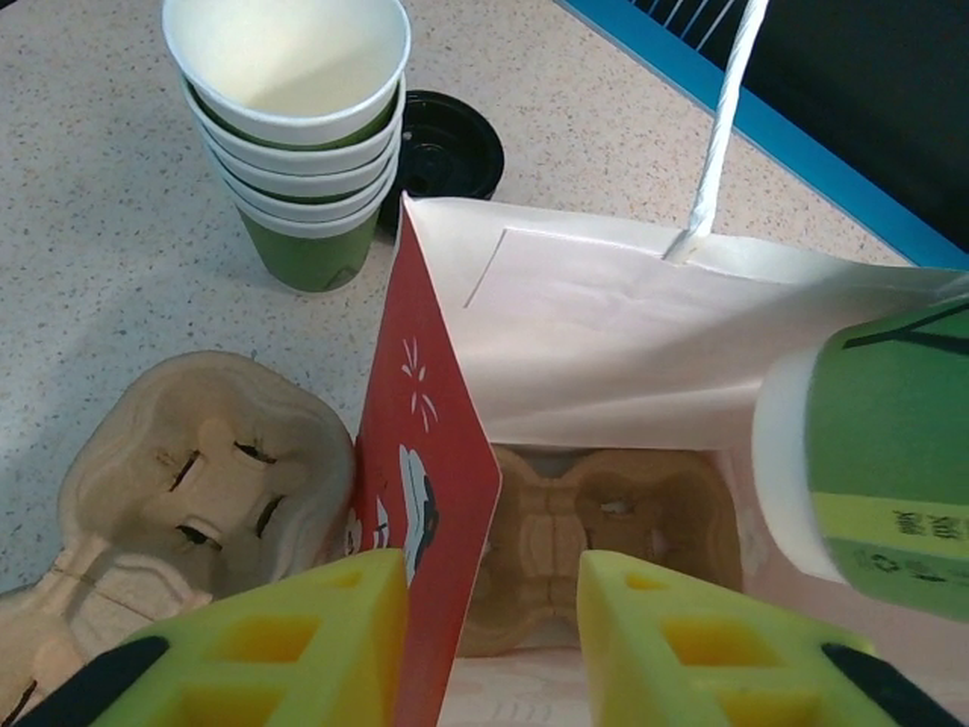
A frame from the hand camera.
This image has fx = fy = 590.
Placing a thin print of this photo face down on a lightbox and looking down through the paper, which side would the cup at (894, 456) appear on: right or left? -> left
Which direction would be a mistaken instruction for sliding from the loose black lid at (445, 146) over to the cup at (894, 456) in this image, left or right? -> left
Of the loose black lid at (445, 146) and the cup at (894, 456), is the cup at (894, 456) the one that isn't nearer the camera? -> no
